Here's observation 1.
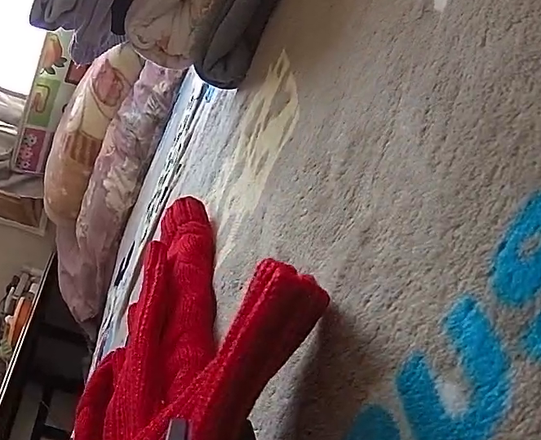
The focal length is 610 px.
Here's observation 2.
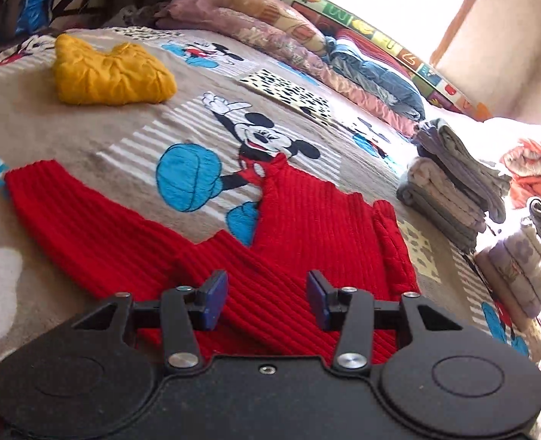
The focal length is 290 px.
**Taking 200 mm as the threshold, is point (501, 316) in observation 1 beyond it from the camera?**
no

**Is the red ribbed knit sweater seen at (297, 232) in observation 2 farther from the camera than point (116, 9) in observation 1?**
no

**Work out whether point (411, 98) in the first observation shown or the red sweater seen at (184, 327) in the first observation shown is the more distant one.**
red sweater seen at (184, 327) in the first observation shown

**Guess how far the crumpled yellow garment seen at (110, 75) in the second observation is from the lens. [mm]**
321

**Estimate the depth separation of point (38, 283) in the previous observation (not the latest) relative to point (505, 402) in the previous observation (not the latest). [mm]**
1914

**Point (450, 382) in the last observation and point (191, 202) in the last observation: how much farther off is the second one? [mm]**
235

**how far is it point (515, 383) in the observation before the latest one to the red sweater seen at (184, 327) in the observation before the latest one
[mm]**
208

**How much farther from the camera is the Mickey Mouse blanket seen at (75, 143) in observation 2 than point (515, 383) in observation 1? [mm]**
163

